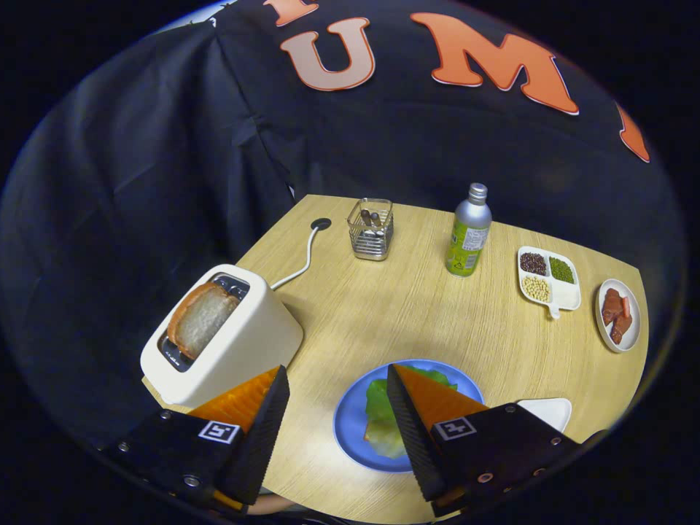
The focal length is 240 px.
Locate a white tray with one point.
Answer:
(550, 409)

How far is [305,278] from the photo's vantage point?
49.3 cm

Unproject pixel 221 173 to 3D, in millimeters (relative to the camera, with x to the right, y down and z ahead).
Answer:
(-489, -403, 768)

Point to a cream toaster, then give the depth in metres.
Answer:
(237, 343), 0.213 metres

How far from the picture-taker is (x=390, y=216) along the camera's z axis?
0.478 m

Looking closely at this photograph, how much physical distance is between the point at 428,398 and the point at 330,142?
873 mm

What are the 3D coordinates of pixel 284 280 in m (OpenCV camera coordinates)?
(-0.137, 0.043, 0.489)

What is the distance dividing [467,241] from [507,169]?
12.88 inches

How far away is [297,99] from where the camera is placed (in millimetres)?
628

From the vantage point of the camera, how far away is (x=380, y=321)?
0.393 metres

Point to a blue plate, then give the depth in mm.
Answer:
(348, 423), 249 mm

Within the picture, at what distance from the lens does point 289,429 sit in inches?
10.31

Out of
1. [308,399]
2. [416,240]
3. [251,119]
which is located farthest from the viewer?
[251,119]

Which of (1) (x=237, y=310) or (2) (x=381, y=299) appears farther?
(2) (x=381, y=299)

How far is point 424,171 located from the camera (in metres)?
0.632

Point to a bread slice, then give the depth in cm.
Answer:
(200, 319), 20.4 cm

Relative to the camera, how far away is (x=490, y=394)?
0.847 feet

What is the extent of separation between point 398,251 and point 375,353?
0.255 m

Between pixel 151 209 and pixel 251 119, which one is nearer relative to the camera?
pixel 151 209

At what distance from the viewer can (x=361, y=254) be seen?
495mm

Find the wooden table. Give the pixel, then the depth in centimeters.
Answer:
[390,307], 41.0 centimeters

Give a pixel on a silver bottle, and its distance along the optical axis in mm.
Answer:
[469,232], 348 mm

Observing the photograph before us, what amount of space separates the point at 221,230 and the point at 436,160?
0.826m
